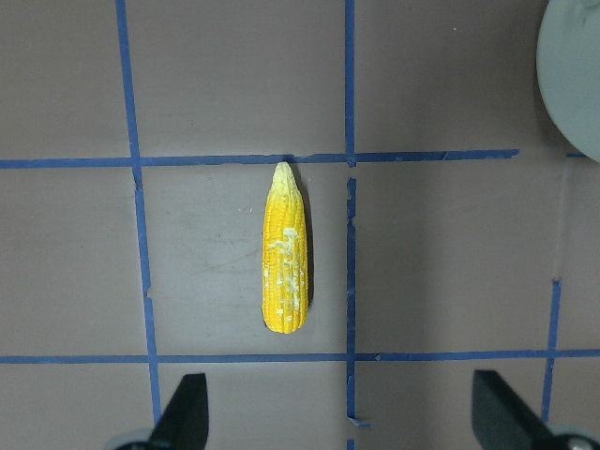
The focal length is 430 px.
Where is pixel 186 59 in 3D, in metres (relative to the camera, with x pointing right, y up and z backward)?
(-0.126, 0.176, -0.462)

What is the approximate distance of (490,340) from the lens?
0.518 m

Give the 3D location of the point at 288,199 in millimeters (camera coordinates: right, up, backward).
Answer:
(-17, 26, -457)

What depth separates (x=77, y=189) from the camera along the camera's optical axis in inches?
19.33

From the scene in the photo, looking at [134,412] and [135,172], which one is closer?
[135,172]

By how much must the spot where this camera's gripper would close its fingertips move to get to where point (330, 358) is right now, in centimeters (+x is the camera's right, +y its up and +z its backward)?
(2.0, -10.5, -36.6)

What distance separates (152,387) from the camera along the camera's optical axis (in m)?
0.537

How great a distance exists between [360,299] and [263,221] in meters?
0.149

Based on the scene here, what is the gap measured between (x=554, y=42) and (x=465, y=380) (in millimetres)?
389

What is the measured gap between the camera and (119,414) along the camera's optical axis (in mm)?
545

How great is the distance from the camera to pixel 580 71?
0.441m

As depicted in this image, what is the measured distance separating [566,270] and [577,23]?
26.5 centimetres

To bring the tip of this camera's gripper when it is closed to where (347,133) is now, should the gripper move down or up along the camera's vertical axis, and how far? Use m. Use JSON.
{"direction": "up", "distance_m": 0.158}

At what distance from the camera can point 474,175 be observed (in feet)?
1.578

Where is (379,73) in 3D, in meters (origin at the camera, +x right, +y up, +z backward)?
(0.080, 0.160, -0.462)

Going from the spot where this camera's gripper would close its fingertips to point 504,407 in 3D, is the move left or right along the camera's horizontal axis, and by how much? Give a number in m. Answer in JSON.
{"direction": "right", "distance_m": 0.044}

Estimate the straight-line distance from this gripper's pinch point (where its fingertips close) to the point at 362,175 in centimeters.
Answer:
34.6

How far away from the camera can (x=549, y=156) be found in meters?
0.475

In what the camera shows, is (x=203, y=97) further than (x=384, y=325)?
No

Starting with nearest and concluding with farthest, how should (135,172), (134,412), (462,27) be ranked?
(462,27) → (135,172) → (134,412)

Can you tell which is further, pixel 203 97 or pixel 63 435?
pixel 63 435

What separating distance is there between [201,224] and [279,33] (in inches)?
8.87

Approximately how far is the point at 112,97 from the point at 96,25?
74 mm

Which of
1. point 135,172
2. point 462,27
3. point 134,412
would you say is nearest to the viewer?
point 462,27

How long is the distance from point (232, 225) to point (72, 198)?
0.605 ft

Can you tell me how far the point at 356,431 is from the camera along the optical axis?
21.45 inches

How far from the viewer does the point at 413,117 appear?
0.470m
